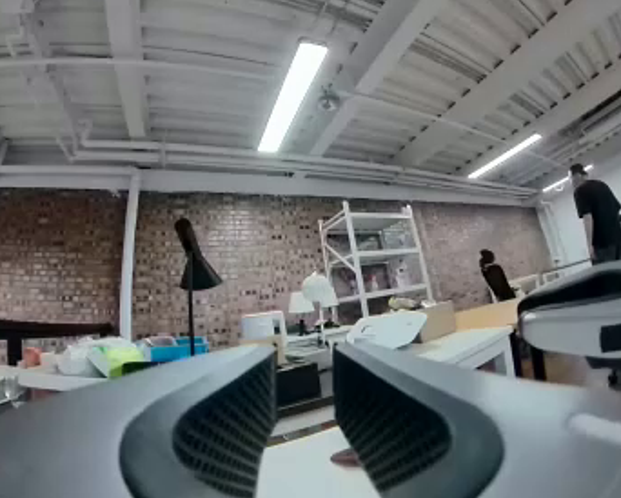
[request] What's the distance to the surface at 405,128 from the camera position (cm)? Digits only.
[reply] 320.2
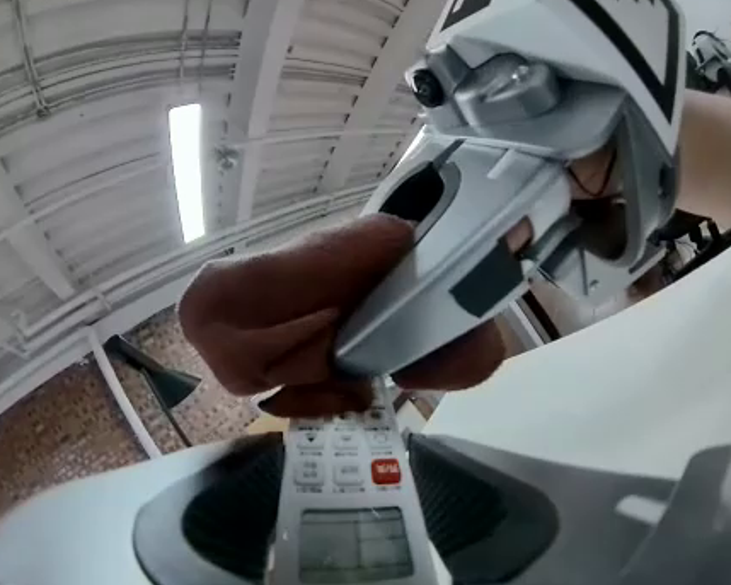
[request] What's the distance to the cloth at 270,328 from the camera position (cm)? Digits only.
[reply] 10.2
